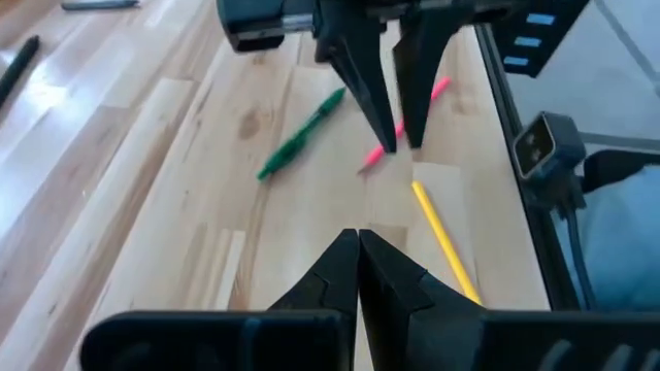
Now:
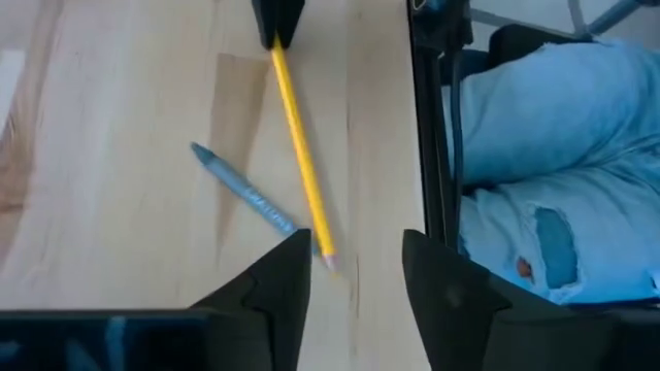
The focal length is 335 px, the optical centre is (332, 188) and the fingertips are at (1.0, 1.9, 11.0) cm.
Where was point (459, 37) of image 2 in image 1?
[570, 200]
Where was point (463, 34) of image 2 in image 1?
[574, 199]
